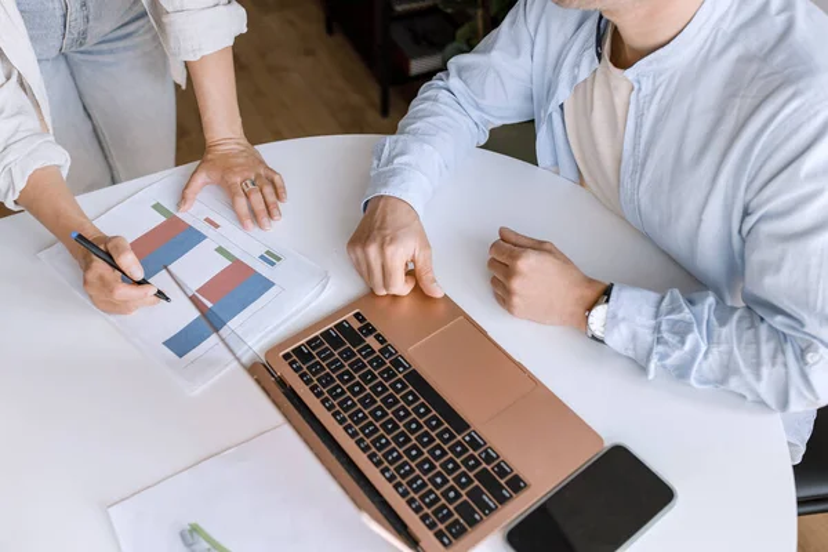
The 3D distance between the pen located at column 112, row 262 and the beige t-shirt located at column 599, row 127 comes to 0.575 m.
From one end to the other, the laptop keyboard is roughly 0.243 m.
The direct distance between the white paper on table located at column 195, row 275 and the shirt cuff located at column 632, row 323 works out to 0.481 m.
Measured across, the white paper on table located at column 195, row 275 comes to 0.189 m.
